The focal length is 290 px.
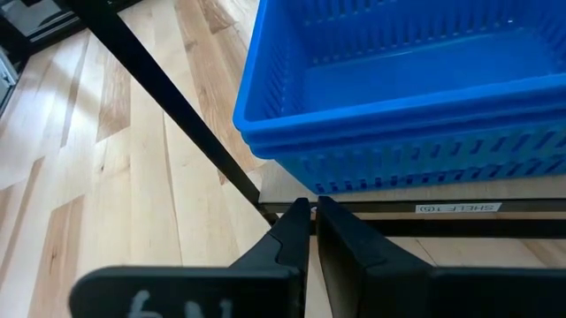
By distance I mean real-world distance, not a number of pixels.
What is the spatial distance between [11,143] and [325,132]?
1.699 feet

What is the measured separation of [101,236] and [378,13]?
11.57 inches

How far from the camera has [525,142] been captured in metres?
0.108

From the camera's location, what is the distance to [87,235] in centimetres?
26.3

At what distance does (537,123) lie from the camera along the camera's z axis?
0.095m

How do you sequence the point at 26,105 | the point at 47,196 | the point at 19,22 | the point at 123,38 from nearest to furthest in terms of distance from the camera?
the point at 123,38 < the point at 47,196 < the point at 26,105 < the point at 19,22

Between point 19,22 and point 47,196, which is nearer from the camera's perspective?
point 47,196

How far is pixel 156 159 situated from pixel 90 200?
7.9 cm

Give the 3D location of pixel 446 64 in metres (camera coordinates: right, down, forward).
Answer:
(0.110, -0.063, 0.187)

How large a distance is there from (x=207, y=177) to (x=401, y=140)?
0.649 ft

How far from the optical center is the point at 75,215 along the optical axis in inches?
11.20

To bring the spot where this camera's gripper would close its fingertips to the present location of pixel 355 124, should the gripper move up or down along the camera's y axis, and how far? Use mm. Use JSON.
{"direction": "up", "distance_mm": 31}

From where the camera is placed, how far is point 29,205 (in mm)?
314

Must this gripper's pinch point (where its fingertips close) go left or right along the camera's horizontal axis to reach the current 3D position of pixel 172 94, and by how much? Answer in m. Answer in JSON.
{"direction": "left", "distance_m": 0.050}

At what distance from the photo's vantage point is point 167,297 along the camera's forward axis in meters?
0.034

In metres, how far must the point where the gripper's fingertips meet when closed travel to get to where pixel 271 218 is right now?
0.083

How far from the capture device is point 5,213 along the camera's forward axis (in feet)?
1.043

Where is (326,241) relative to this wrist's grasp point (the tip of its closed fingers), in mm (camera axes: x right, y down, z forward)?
(3, 6, -26)

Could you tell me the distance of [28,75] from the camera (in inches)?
22.15

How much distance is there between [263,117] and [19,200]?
14.44 inches

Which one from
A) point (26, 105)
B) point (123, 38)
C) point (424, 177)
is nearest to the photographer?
point (123, 38)

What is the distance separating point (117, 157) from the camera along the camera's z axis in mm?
319

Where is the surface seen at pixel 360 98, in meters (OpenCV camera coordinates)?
(0.053, -0.041, 0.191)

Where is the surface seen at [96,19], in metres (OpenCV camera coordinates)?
(-0.051, -0.039, 0.078)

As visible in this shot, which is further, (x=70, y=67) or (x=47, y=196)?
(x=70, y=67)

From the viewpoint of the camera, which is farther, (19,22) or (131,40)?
(19,22)
